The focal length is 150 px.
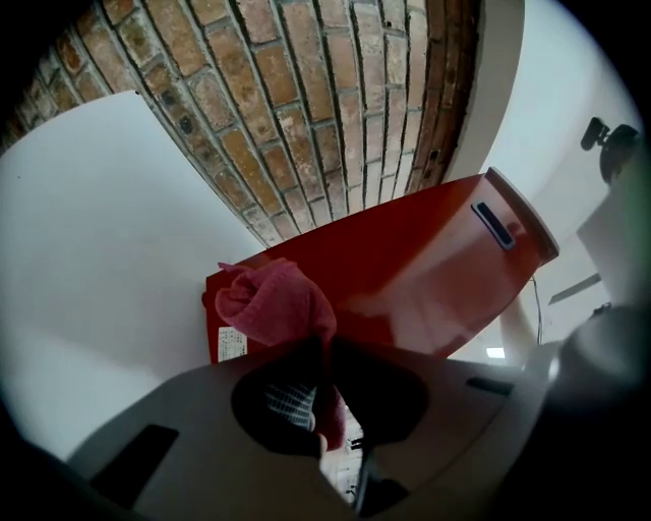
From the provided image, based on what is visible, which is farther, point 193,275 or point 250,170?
point 250,170

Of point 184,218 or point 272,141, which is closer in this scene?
point 184,218

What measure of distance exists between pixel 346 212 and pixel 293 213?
0.589ft

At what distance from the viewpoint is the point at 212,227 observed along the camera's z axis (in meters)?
0.255

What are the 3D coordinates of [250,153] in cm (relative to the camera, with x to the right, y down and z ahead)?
(-14.6, -21.9, 25.2)

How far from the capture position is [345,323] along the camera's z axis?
132 millimetres

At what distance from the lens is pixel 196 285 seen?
0.593ft

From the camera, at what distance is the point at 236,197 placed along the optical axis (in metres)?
0.323

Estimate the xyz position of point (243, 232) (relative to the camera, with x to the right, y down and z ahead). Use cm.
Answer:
(-22.0, -8.0, 38.9)

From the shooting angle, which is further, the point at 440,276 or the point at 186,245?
the point at 186,245

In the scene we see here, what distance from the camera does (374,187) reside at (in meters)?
0.437

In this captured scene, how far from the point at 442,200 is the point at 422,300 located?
0.462ft

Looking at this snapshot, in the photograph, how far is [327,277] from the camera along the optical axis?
152 mm

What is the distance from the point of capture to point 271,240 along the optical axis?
0.491 metres

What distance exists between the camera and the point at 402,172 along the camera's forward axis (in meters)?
0.409

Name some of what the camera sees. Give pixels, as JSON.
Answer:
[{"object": "crumpled pink cloth", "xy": [270, 300]}]

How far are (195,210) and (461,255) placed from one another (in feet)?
1.302

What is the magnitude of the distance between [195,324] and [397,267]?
253mm
